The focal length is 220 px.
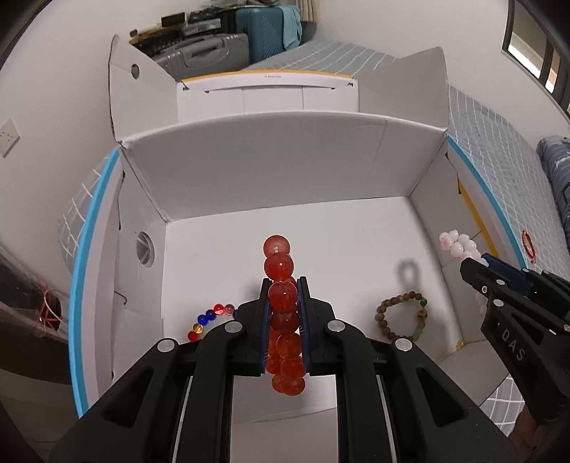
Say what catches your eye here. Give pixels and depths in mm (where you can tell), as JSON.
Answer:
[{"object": "multicoloured bead bracelet", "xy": [210, 317]}, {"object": "brown wooden bracelet", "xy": [401, 315]}, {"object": "white beads", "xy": [458, 244], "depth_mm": 137}, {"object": "open white box", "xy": [271, 167], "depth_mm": 199}, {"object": "red bead bracelet", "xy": [280, 267]}]

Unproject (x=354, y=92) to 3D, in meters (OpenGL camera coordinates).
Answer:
(0.140, 0.280, -0.351)

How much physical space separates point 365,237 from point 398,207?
0.253 ft

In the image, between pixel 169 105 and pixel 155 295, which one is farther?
pixel 169 105

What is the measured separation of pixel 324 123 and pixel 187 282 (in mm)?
196

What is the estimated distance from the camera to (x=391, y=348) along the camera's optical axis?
62 mm

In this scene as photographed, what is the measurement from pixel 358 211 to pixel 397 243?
6.2 cm

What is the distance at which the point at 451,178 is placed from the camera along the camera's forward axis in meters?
0.189

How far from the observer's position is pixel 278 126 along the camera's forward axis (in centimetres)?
16.2

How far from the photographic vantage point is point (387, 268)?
22.0 centimetres

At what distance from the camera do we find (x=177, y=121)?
1.021 ft

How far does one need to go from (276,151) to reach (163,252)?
158 millimetres

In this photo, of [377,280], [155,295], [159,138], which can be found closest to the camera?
[159,138]

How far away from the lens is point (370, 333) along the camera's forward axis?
183mm

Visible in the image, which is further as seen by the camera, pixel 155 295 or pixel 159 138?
pixel 155 295

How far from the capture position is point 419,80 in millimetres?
195

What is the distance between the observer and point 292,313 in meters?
0.099

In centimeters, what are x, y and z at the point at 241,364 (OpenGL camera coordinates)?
(-1.4, -4.2, -6.0)
